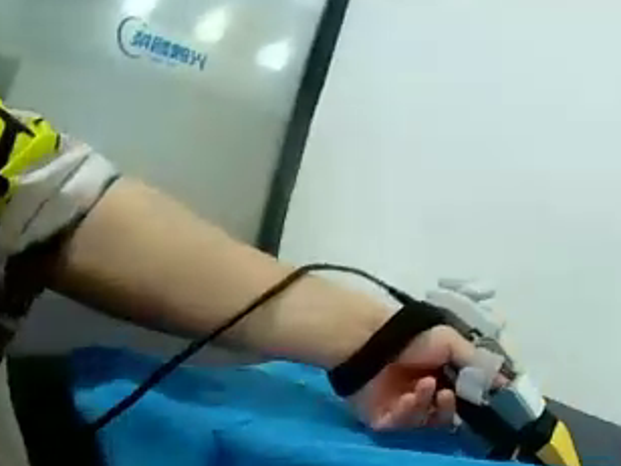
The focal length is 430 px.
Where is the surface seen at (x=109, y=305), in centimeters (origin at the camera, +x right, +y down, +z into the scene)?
(-12.9, 4.0, 25.0)

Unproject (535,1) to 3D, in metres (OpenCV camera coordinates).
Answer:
(0.454, -0.540, 0.739)

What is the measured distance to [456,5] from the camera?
2.939 ft

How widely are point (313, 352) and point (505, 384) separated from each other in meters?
0.14

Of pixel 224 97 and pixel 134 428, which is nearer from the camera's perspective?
pixel 134 428

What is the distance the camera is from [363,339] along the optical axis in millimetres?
270

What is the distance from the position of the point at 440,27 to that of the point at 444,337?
892 millimetres

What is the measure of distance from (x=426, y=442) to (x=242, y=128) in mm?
980

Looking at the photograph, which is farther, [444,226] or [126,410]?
[444,226]

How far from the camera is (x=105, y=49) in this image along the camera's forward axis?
0.84 metres

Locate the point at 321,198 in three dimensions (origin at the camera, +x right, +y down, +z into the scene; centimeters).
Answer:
(2.7, -8.9, 109.5)

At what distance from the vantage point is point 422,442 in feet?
0.90

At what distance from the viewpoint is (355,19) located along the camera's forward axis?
45.73 inches

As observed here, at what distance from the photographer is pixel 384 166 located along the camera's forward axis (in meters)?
0.96

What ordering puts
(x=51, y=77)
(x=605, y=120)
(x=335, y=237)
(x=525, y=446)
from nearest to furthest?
(x=525, y=446), (x=605, y=120), (x=51, y=77), (x=335, y=237)

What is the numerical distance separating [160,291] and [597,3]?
3.021 feet

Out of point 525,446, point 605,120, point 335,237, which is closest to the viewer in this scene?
point 525,446

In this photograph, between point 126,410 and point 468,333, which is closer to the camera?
point 126,410

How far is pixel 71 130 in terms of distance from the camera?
0.83m

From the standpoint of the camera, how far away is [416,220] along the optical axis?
86.7 centimetres

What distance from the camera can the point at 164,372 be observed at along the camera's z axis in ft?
0.92

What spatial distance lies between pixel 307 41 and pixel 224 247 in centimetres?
108.7

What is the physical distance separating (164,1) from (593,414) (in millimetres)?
1234
